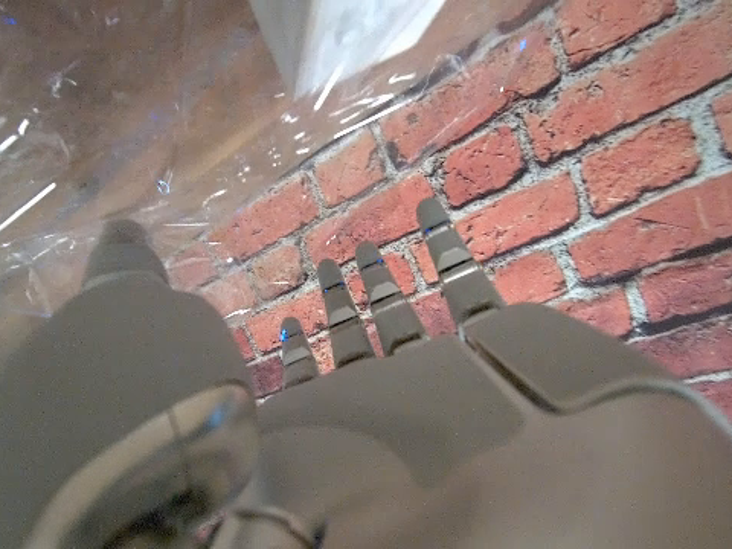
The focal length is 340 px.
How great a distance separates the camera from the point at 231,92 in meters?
0.145

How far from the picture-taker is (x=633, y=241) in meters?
0.398

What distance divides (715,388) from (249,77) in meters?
0.532

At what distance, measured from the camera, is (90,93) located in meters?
0.103

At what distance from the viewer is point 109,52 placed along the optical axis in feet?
0.310

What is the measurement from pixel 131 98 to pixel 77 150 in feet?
0.110

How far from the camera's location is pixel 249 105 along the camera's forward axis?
16.3 cm

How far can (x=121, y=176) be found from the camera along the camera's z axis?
0.154m

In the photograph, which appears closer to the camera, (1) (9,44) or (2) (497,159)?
(1) (9,44)

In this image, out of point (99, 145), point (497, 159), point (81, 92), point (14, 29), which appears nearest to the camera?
point (14, 29)

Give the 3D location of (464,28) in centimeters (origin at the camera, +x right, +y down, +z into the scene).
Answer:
(5.6, -13.6, 21.8)

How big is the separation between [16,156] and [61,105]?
0.029 meters

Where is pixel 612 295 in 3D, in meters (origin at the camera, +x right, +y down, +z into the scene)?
(0.261, 0.021, 0.412)

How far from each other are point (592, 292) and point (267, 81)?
0.404 meters

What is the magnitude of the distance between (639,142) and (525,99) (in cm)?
11.2

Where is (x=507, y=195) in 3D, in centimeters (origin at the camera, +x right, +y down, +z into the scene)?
(15.5, -8.1, 41.5)

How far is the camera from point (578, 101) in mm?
383

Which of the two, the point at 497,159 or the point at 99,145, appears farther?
the point at 497,159

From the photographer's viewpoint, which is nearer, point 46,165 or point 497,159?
point 46,165

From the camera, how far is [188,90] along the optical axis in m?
0.128

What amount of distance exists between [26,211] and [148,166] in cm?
5.7

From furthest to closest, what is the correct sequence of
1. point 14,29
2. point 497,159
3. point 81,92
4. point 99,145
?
point 497,159 → point 99,145 → point 81,92 → point 14,29

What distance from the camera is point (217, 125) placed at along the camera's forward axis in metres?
0.162
